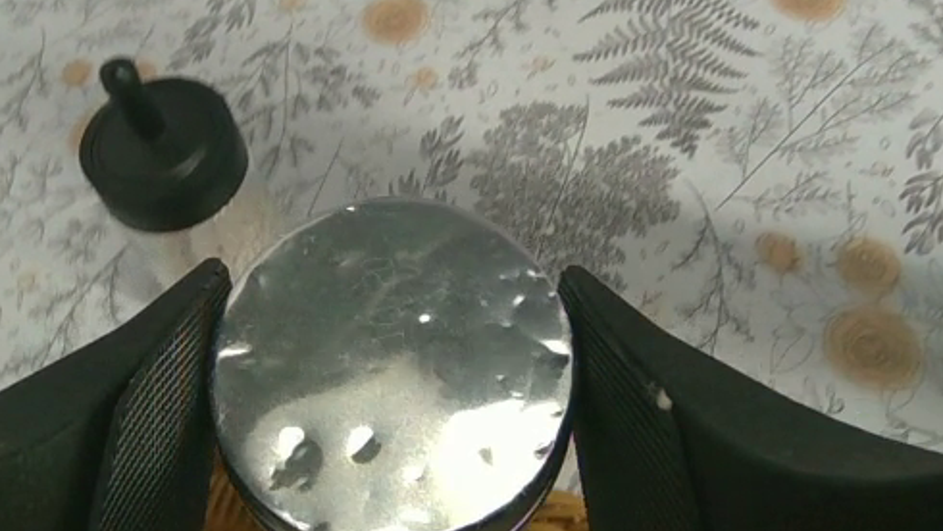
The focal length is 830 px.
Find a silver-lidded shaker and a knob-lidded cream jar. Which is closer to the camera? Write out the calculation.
Silver-lidded shaker: pixel (393, 379), depth ≈ 12.2 cm
Knob-lidded cream jar: pixel (162, 152), depth ≈ 31.5 cm
Depths: 12.2 < 31.5
Answer: silver-lidded shaker
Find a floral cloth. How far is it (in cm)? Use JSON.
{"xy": [670, 149], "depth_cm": 42.4}
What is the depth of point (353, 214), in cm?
13.7
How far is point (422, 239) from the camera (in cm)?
13.4
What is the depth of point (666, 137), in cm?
42.9
